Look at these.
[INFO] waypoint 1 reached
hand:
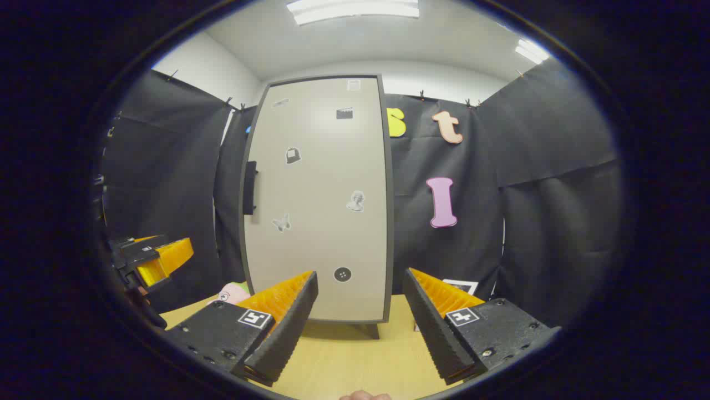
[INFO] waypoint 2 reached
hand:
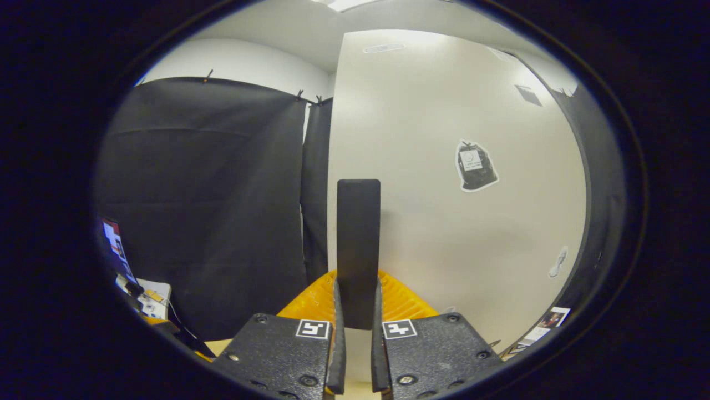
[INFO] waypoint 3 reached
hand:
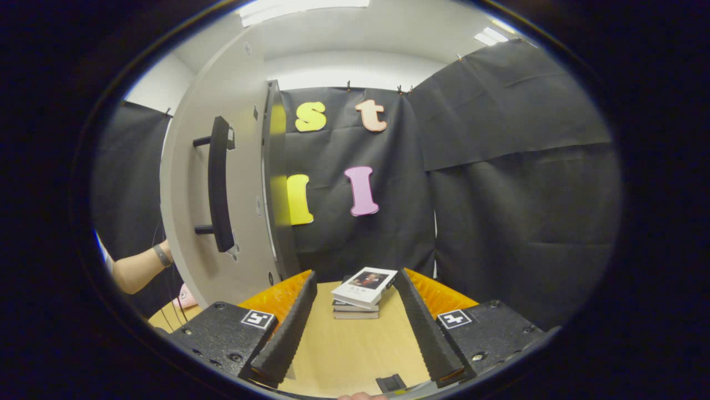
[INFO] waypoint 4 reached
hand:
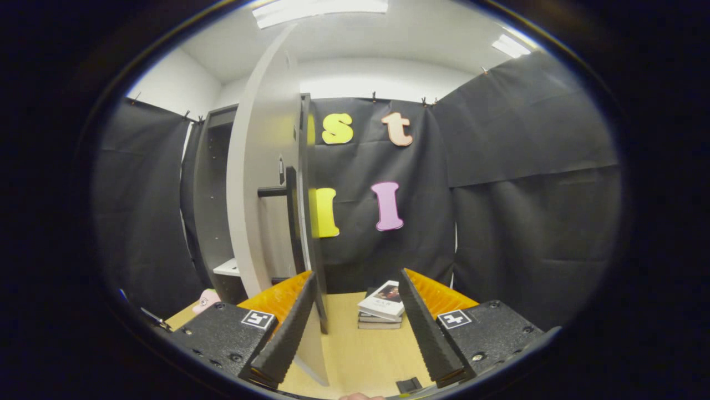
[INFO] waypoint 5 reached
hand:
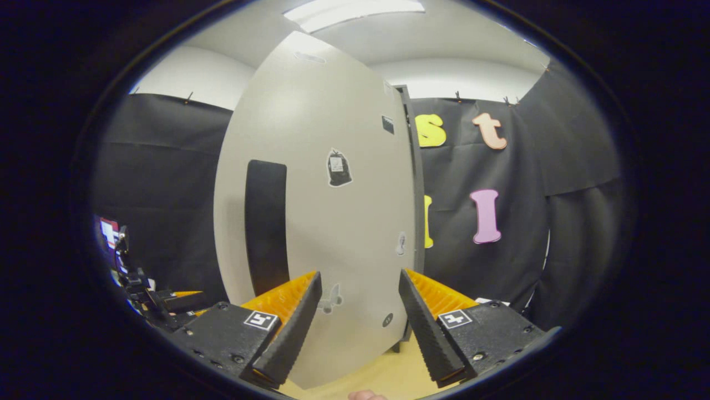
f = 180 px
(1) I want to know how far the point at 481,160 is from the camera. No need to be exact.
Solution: 27 cm.
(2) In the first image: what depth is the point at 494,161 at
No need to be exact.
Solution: 82 cm.
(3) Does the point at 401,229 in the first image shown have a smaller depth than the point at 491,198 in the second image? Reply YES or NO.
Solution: NO.
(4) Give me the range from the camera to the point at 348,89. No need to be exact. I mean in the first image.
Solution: 41 cm.
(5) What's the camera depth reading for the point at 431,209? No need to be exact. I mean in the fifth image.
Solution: 32 cm.
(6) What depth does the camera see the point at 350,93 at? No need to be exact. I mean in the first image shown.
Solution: 41 cm.
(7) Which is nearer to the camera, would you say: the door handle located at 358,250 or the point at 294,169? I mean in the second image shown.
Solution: The door handle located at 358,250.
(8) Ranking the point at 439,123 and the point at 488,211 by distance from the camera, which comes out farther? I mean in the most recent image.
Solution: The point at 439,123.
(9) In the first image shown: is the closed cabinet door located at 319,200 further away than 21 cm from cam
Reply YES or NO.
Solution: YES.
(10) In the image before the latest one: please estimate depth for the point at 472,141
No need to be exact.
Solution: 26 cm.
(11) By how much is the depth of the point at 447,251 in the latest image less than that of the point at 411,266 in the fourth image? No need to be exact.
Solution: 7 cm.
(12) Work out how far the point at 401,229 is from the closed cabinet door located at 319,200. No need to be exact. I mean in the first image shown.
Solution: 60 cm.
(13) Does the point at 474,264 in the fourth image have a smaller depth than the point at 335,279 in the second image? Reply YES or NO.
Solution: NO.
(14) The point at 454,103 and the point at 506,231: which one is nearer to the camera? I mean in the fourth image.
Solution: The point at 506,231.
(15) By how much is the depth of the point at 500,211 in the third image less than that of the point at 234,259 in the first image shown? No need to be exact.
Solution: 72 cm.
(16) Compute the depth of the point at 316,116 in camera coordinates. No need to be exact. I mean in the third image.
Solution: 36 cm.
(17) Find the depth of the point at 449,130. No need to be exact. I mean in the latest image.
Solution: 32 cm.
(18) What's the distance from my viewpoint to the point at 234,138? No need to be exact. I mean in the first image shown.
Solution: 97 cm.
